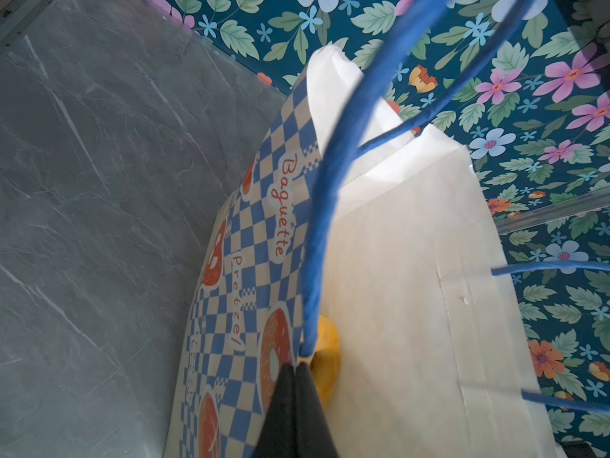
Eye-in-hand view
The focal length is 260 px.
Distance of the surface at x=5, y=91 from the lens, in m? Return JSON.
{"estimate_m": 0.274}

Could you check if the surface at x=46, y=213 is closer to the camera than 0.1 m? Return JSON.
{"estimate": false}

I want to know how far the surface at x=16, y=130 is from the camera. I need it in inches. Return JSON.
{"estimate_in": 10.6}

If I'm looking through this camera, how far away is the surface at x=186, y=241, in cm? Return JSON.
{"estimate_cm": 33.2}

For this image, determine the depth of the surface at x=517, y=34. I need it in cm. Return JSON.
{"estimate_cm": 42.2}

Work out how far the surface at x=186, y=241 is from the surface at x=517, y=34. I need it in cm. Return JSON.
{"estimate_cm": 59.7}

